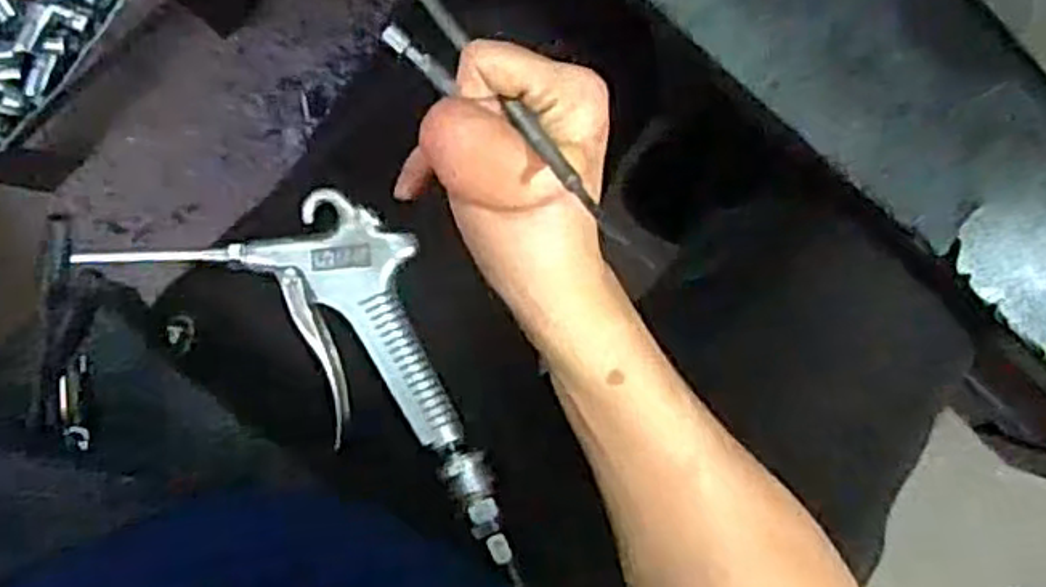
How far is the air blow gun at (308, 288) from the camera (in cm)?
43.0
